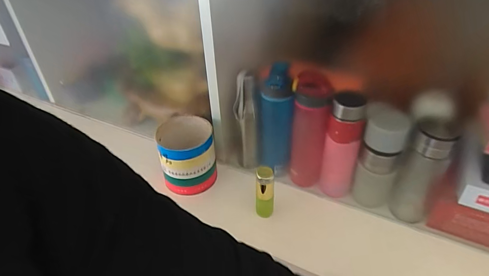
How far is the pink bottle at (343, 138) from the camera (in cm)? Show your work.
Opposite edges: (353, 91), (330, 197)
Actual span ~ 20.8 cm
Span in the image = sqrt((353 - 330)**2 + (197 - 91)**2) = 108 px
Focal length ~ 330 px
Depth = focal length * actual span / span in the image = 330 * 20.8 / 108 = 63.6 cm
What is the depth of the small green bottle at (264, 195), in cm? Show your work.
Opposite edges: (265, 166), (264, 217)
Actual span ~ 9.6 cm
Span in the image = sqrt((265 - 264)**2 + (217 - 166)**2) = 51 px
Depth = focal length * actual span / span in the image = 330 * 9.6 / 51 = 62.1 cm
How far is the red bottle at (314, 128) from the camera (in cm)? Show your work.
Opposite edges: (312, 69), (305, 187)
Actual span ~ 23.0 cm
Span in the image = sqrt((312 - 305)**2 + (187 - 69)**2) = 118 px
Depth = focal length * actual span / span in the image = 330 * 23.0 / 118 = 64.3 cm
